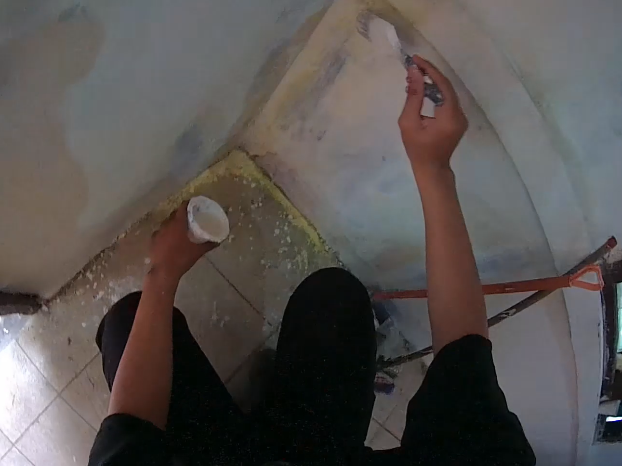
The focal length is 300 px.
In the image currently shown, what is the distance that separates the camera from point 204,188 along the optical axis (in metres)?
0.849

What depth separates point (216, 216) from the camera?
552 millimetres

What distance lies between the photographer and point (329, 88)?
56.6cm

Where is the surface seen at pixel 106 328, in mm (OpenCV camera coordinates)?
(-359, 172, 414)

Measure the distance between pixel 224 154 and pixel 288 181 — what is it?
221mm

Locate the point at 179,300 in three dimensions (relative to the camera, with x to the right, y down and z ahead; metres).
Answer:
(-0.354, 0.184, 0.736)

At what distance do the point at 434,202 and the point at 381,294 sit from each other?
0.595 metres

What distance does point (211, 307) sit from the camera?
0.775 meters

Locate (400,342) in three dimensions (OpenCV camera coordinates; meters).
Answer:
(0.315, 0.372, 0.940)

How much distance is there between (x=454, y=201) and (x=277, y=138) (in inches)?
21.92

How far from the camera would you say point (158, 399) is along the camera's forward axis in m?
0.324

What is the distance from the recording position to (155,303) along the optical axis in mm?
398

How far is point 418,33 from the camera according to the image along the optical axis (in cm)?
36.1

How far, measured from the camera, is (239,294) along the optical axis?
0.821 meters

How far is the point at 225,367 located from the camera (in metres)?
0.743

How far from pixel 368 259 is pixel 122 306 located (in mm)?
669

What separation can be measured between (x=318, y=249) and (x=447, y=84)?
73.6 centimetres
